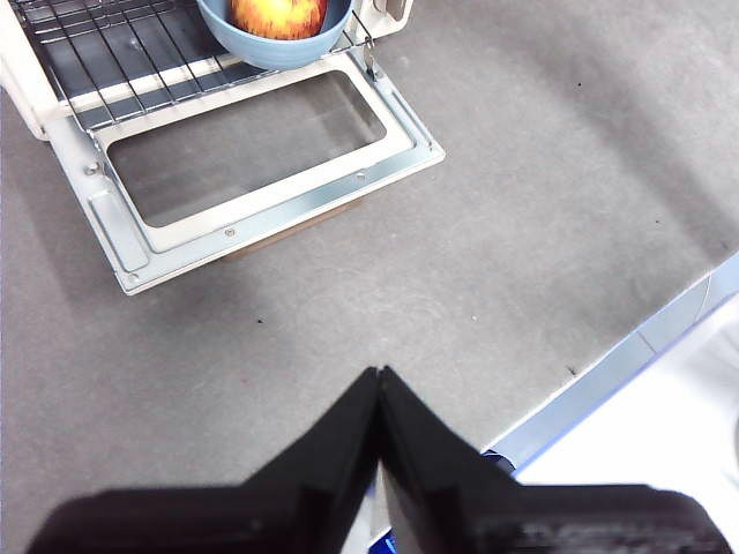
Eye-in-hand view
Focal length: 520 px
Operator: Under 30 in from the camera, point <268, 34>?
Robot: yes
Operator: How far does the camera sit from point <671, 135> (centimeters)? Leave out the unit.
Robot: 60.8
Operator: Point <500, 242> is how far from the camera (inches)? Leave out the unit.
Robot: 19.7
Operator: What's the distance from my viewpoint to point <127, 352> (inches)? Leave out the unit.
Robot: 15.6
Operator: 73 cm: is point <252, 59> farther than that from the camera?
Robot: no
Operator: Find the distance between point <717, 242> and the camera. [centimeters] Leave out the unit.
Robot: 55.6
